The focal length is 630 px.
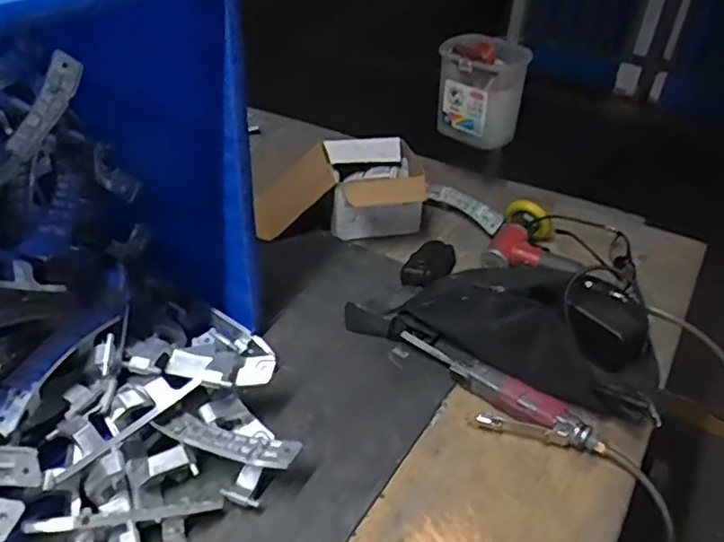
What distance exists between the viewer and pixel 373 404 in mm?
681

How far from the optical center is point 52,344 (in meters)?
0.566

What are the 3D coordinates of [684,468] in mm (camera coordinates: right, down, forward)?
(628, 385, 1220)

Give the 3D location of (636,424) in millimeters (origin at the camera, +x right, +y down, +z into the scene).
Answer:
(282, 158, 644)

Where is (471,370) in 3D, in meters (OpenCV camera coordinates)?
(0.117, 0.107, 0.674)

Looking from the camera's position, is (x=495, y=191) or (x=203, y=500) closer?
(x=203, y=500)

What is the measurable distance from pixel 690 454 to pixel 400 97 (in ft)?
2.914

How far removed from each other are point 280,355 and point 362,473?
19.4cm

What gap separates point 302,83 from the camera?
4.826ft

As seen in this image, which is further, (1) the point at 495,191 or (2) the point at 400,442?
(1) the point at 495,191

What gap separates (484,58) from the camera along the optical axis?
962 mm

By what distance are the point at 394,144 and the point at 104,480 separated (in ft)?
2.145

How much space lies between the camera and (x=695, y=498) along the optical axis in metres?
1.244

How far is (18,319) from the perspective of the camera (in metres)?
0.552

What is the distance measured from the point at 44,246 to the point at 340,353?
33.6 centimetres

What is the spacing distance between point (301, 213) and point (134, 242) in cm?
26.1

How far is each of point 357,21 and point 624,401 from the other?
96.6 centimetres

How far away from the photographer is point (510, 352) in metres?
0.682

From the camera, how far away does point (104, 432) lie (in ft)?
1.914

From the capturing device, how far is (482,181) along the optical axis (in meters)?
1.132

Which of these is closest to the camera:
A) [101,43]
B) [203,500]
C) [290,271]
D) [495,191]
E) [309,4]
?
[203,500]

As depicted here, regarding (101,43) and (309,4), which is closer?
(101,43)

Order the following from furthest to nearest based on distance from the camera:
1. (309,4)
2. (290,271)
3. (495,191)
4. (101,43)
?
1. (309,4)
2. (495,191)
3. (290,271)
4. (101,43)
